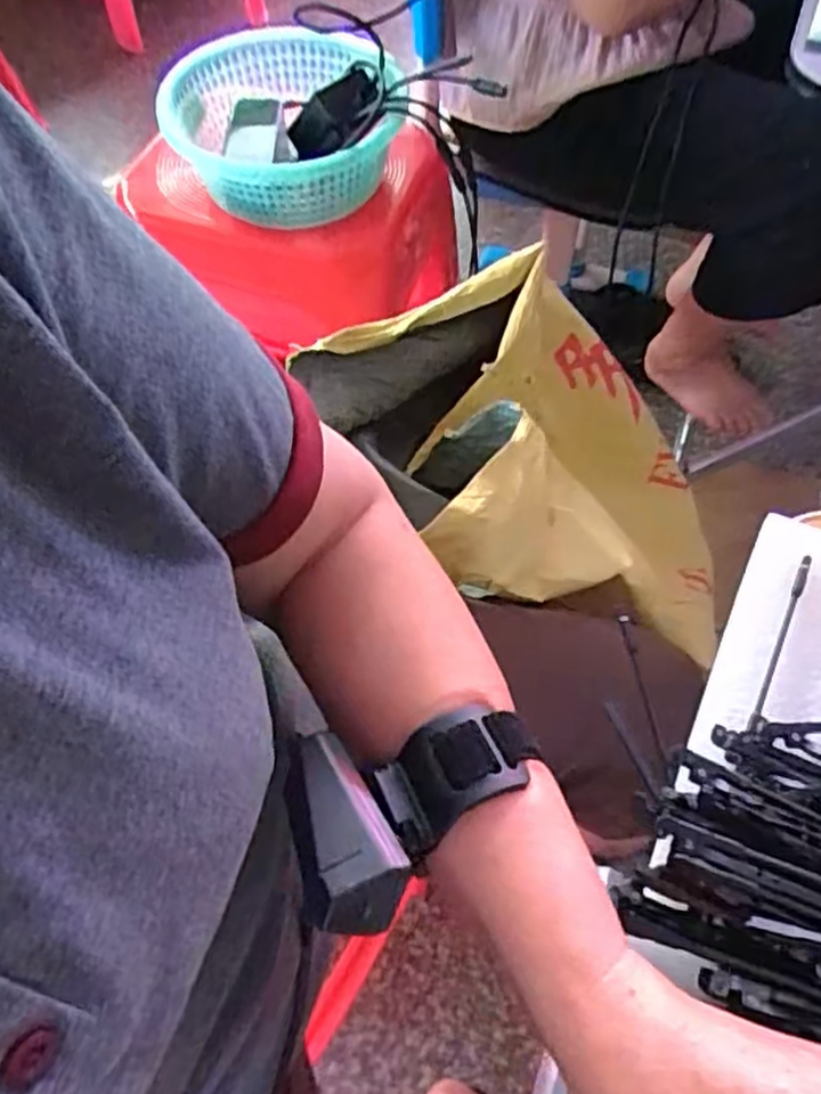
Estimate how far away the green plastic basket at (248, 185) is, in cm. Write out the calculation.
Edges: (157, 124), (403, 124)
True span ≈ 24.9 cm
Span in pixels = 403 - 157 = 246 px
Focal length ≈ 770 px
Depth = focal length × true span / span in pixels = 770 × 24.9 / 246 = 77.9 cm
